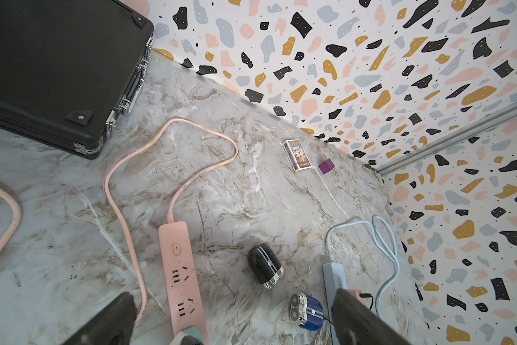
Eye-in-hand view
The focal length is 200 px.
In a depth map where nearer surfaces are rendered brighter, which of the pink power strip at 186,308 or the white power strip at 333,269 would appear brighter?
The pink power strip

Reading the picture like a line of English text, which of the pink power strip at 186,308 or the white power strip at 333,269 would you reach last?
The white power strip

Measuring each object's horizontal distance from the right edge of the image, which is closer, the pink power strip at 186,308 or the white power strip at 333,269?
The white power strip

